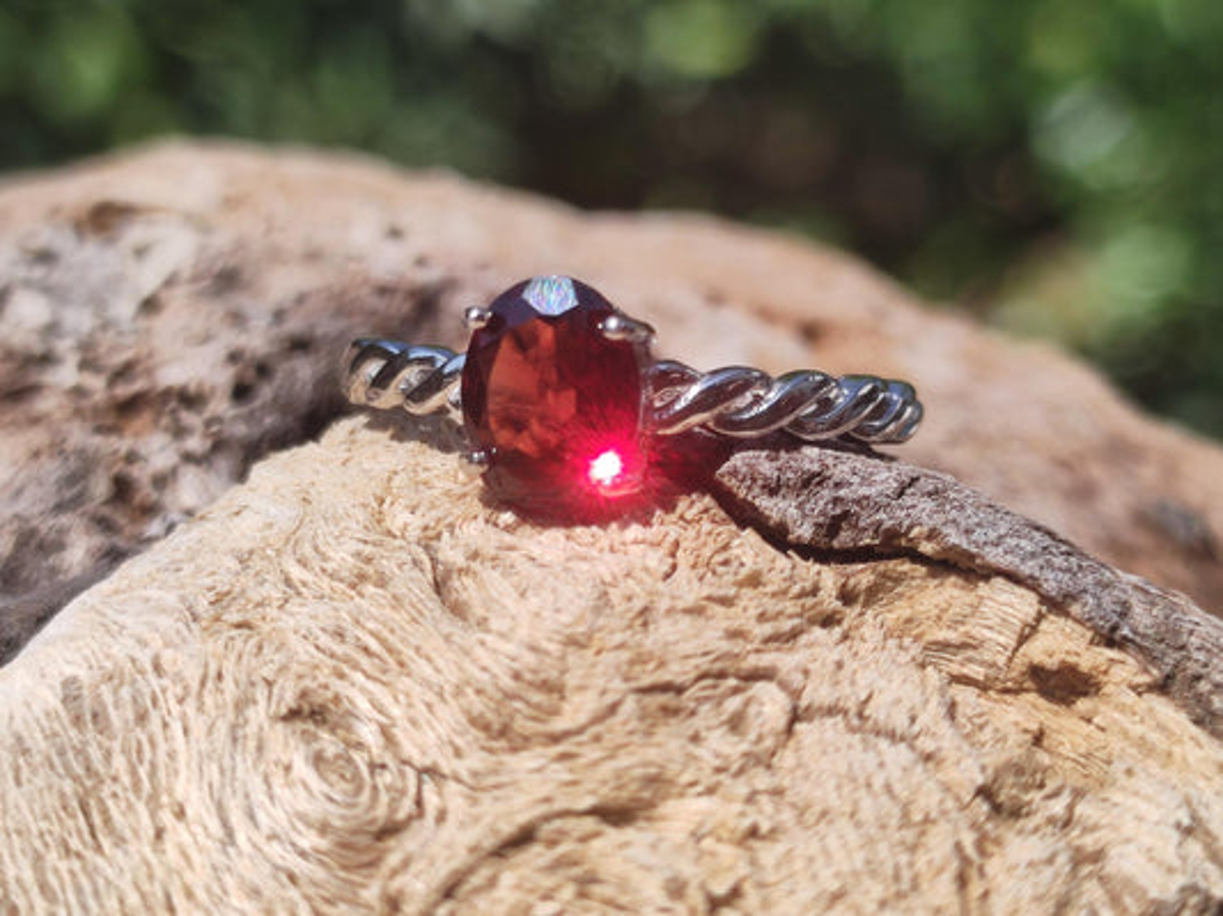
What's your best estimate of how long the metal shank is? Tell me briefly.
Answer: Lengthwise, the metal shank comes in at around 20 mm.
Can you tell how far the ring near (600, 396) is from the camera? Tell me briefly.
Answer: From the lens, the ring near (600, 396) is about 64 mm away.
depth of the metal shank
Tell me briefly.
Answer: Relative to the camera, the metal shank sits at a depth of 65 mm.
